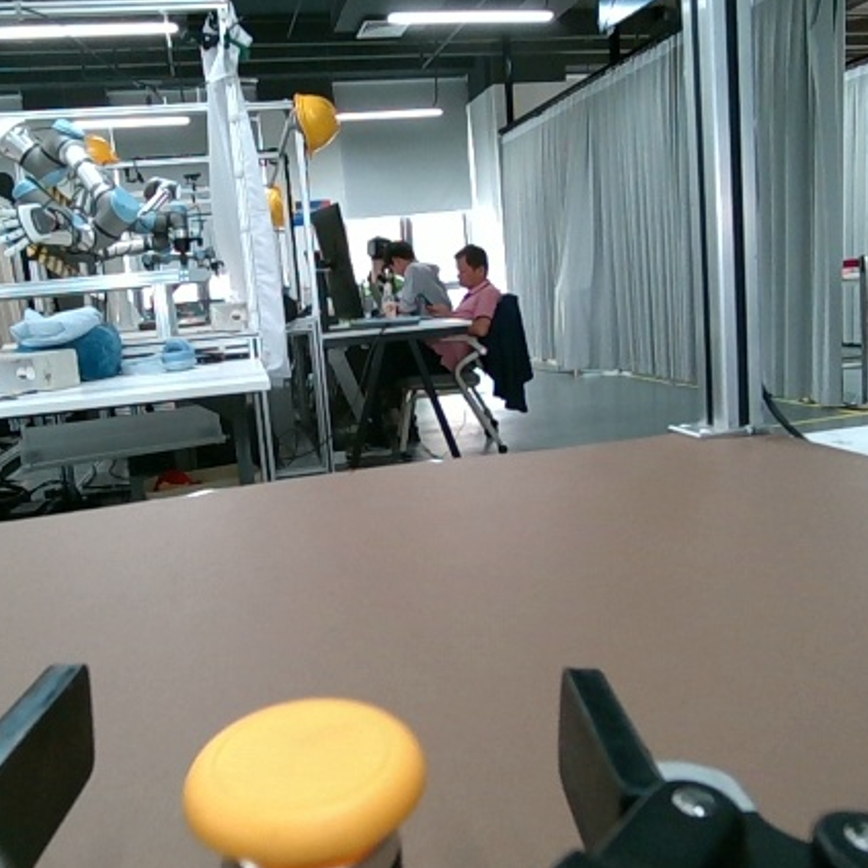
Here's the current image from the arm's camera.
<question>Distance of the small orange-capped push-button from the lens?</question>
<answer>Depth: 11.3 cm.</answer>
